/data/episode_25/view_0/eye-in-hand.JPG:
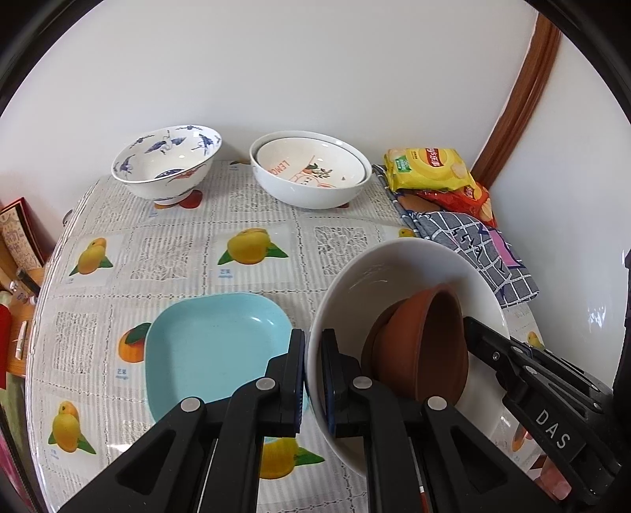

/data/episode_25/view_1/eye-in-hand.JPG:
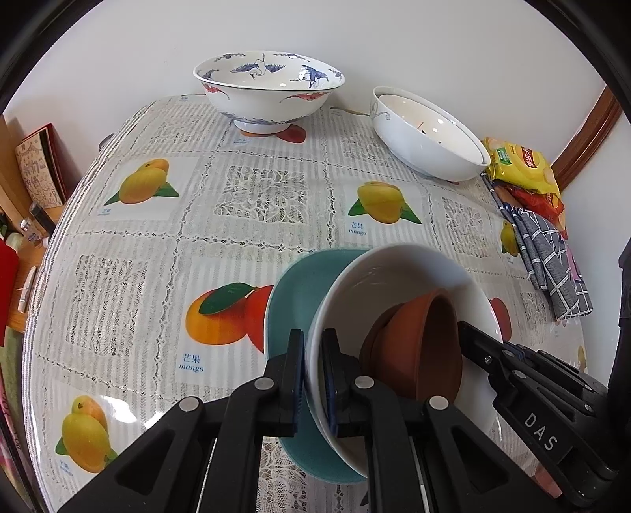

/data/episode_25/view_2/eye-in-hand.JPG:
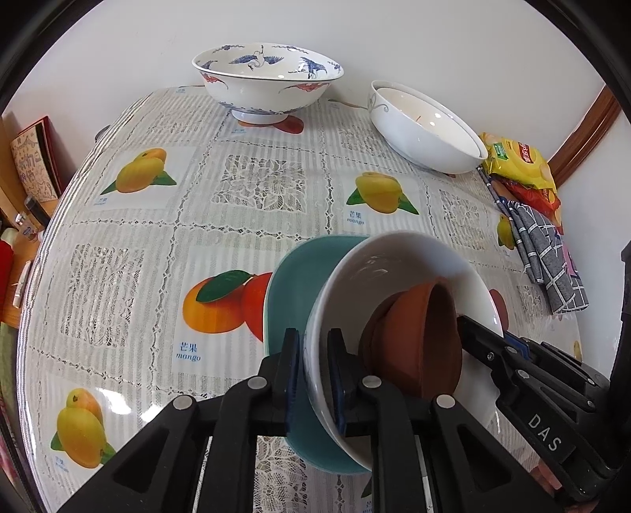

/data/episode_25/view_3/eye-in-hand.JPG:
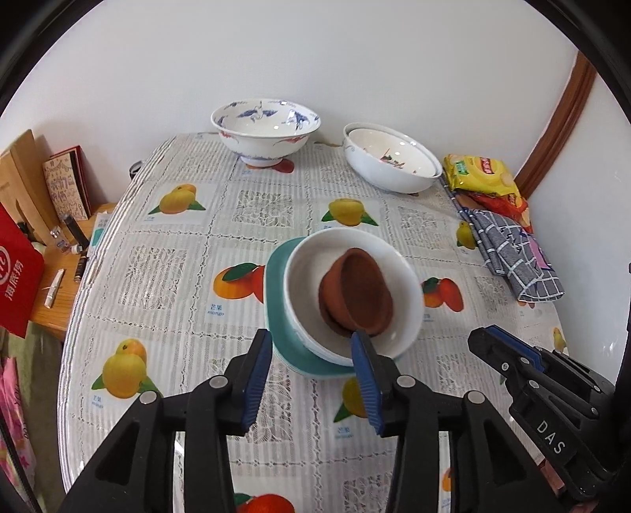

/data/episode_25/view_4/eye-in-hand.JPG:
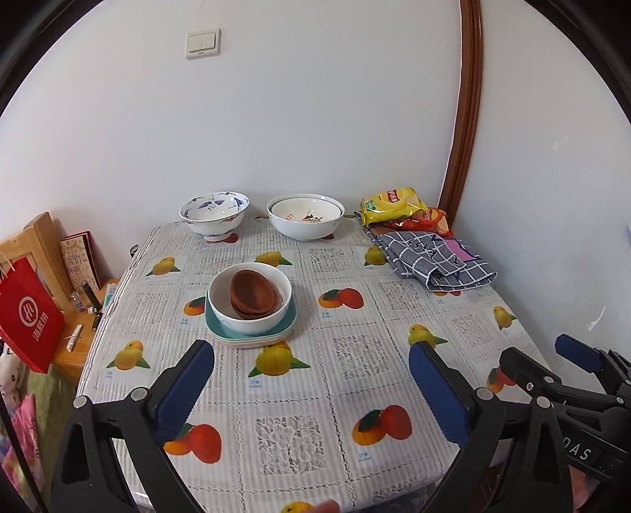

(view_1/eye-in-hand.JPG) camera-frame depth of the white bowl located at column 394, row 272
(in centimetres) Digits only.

13.0

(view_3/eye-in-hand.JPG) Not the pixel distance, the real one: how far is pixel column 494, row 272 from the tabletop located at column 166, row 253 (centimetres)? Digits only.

50.3

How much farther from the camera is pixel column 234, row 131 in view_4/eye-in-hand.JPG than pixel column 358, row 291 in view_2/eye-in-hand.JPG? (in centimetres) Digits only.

42.0

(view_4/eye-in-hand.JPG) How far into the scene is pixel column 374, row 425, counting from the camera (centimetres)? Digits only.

26.1

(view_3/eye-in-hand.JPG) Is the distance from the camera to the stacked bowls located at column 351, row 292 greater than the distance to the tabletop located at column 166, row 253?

nope

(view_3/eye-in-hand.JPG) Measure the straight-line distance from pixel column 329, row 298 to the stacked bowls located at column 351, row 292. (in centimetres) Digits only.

2.1

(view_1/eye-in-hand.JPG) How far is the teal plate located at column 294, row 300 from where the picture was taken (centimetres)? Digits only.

13.3

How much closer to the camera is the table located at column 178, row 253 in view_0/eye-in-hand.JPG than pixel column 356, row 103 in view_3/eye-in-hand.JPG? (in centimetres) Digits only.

12.4

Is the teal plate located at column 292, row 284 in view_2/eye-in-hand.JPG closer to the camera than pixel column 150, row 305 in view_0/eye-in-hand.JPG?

yep

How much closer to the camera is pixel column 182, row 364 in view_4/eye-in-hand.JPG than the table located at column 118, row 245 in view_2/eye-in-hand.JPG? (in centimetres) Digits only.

6.3

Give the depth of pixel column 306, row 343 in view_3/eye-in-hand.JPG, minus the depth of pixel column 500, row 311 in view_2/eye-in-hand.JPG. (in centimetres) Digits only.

-4.9

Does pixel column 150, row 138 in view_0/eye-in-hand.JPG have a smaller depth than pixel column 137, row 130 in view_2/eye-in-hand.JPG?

nope

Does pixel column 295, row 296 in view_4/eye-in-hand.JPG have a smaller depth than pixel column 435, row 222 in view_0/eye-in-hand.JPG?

nope

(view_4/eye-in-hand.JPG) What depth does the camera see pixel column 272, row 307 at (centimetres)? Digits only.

34.5

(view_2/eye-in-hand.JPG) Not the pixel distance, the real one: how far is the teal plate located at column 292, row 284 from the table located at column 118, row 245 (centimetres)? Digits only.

14.8

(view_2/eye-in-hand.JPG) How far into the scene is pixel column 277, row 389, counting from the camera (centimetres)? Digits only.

7.3

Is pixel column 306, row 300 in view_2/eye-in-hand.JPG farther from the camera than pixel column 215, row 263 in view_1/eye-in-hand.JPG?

nope

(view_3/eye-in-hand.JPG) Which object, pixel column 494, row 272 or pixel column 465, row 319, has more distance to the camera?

pixel column 494, row 272

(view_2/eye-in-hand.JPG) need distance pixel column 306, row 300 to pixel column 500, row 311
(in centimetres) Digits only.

23.8

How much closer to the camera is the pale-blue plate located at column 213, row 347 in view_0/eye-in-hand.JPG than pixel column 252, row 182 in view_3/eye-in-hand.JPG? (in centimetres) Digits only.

12.8

